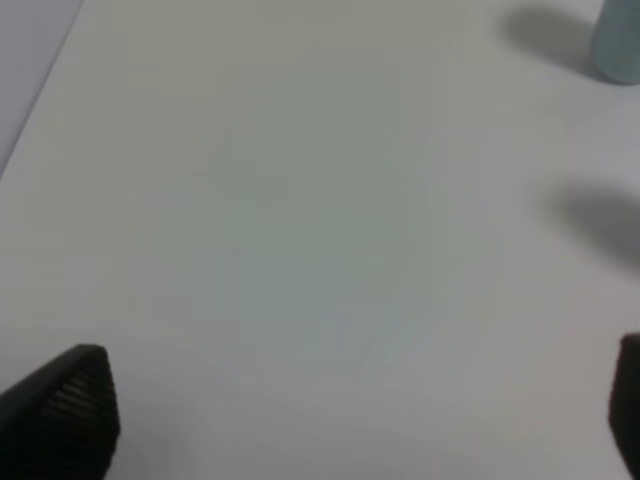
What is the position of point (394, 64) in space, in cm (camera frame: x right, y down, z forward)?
(5.3, -13.8, 47.0)

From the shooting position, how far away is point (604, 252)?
360mm

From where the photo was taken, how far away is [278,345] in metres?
0.32

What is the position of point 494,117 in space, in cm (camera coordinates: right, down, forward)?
(12.0, -9.0, 43.4)

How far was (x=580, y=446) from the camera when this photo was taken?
28.9 cm

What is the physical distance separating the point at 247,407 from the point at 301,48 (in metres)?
0.30

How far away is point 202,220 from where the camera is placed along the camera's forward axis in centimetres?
37.3

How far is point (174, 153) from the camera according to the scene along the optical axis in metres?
0.41

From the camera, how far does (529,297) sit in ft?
1.12

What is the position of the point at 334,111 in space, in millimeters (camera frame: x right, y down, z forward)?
(6, -95, 436)

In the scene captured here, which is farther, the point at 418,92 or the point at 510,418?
the point at 418,92

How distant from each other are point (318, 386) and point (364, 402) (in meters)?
0.02

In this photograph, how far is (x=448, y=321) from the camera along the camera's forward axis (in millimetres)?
330

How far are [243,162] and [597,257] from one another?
227 millimetres

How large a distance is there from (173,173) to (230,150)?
4.1cm

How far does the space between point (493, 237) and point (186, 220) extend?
0.19 metres

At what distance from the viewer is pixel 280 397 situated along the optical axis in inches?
11.89

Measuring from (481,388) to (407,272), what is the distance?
78 millimetres

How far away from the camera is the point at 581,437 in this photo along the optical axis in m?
0.29

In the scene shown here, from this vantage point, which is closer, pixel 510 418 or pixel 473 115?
pixel 510 418
